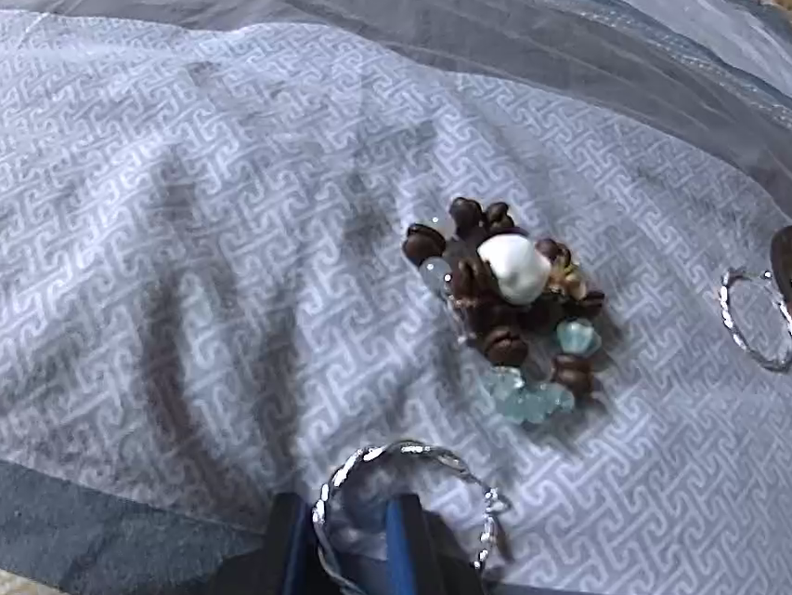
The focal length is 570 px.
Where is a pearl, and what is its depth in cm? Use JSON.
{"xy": [519, 267], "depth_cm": 12.7}
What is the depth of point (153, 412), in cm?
10.7
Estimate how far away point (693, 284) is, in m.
0.160
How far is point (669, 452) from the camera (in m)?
0.123
